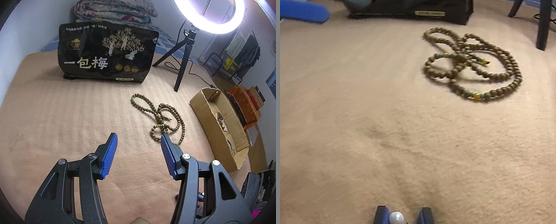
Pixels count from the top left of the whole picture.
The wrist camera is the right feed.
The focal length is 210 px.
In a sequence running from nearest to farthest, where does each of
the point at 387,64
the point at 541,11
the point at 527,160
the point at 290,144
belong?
the point at 527,160
the point at 290,144
the point at 387,64
the point at 541,11

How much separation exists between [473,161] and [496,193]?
0.03m

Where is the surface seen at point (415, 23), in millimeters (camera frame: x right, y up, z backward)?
(-2, 139, -311)

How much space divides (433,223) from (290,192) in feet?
0.34

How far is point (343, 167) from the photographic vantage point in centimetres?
13.6

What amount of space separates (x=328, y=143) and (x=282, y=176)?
4.6 cm

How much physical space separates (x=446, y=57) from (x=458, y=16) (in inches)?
5.34

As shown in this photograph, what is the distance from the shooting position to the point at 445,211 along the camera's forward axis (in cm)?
11.0

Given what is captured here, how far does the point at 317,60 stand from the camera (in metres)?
0.25

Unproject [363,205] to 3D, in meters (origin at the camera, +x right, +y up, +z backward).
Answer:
(-0.033, -0.055, -0.116)

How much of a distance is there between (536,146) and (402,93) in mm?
118

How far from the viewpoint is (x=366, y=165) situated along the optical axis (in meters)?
0.14

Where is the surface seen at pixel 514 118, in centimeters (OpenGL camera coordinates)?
(7.8, -0.2, -15.9)

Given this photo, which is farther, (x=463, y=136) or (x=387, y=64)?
(x=387, y=64)

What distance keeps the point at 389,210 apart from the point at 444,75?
129mm

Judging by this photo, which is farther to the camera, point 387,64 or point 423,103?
point 387,64

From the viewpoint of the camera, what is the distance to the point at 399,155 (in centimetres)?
14.0

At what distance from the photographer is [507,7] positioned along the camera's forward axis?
0.40m

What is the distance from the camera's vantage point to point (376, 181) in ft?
0.41

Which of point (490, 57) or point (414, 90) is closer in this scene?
point (414, 90)

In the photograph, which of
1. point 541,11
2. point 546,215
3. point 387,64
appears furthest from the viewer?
point 541,11

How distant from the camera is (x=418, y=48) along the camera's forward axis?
0.24 metres

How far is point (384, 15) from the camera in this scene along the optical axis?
1.130 feet
